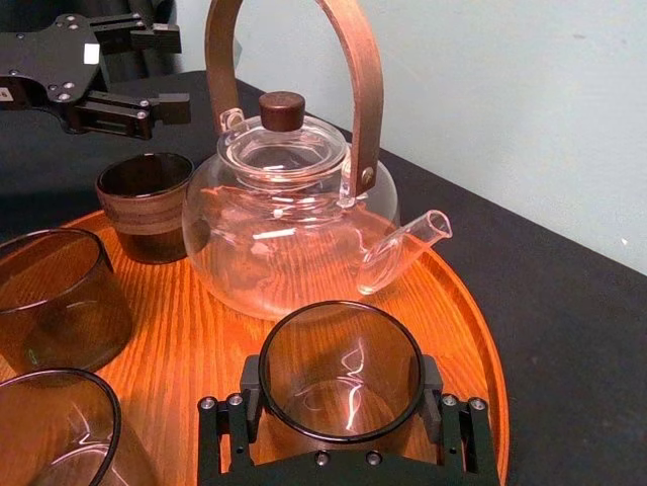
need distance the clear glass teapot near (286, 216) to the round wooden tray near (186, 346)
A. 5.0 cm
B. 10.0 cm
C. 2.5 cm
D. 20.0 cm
B
